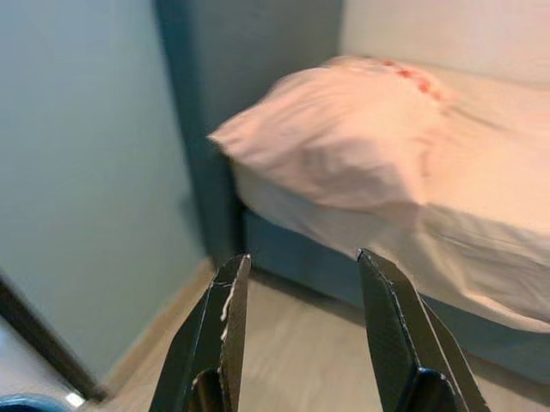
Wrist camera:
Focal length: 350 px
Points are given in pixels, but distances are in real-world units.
the point at 402,344 distance from the point at 389,73: 77.6 cm.
the point at 175,284 camera distance: 97.7 cm.
viewer distance to the point at 318,201: 67.9 cm.
the point at 389,73 camera depth: 75.1 cm.
the point at 198,268/the point at 202,369 farther from lens: The point at 198,268.
the point at 267,221 depth from viewpoint: 85.9 cm.
spatial distance the point at 175,284 to the point at 202,369: 96.8 cm.
